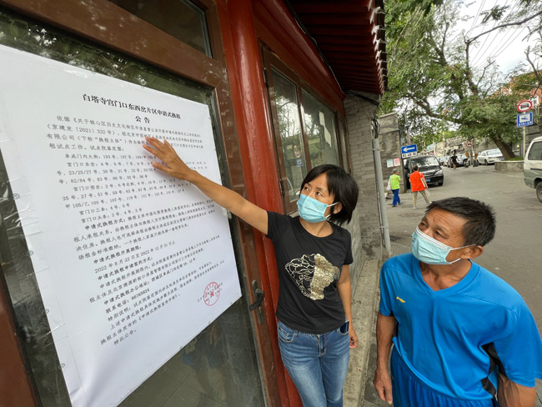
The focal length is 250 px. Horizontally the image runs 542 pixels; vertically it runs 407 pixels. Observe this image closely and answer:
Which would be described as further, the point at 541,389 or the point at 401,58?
the point at 401,58

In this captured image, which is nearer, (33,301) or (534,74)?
(33,301)

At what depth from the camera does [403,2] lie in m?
2.68

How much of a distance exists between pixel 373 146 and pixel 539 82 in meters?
14.6

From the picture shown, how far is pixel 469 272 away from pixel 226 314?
1.18 meters

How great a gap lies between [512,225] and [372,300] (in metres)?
5.05

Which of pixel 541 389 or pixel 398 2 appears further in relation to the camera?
pixel 398 2

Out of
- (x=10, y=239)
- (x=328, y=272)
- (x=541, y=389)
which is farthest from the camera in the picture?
(x=541, y=389)

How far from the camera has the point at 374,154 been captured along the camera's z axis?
4988 millimetres

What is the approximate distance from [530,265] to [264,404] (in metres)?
5.07

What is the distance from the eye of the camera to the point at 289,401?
1641 mm

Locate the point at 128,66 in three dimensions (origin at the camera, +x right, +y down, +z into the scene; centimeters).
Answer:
(-51, -49, 91)

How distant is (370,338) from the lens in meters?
2.89

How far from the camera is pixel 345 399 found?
2.15 metres

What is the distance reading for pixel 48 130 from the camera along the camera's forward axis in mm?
656

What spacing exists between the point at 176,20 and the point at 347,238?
1.45 metres

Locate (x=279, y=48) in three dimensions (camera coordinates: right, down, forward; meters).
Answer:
(0.07, -1.25, 2.05)

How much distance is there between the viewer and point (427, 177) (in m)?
13.6

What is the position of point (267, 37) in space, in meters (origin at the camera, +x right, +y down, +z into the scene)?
(-0.03, -1.19, 1.81)

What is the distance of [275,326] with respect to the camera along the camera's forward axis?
62.7 inches

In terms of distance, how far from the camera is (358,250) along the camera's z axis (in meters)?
4.41

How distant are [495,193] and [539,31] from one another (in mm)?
8647

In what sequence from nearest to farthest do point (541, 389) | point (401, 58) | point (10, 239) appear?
point (10, 239) → point (541, 389) → point (401, 58)
